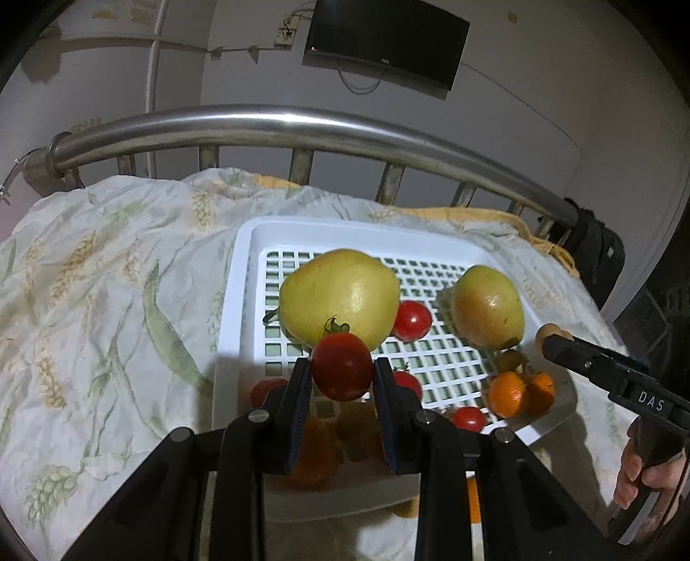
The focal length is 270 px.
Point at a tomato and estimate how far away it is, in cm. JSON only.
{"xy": [341, 361], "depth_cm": 11.1}
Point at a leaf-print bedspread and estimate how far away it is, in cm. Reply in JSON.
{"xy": [113, 273], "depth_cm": 18.2}
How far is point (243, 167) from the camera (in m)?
1.19
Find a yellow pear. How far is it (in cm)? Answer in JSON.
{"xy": [341, 287], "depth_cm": 15.0}
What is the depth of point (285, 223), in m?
0.26
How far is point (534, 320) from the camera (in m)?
0.24
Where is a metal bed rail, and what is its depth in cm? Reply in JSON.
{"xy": [209, 127], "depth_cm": 26.0}
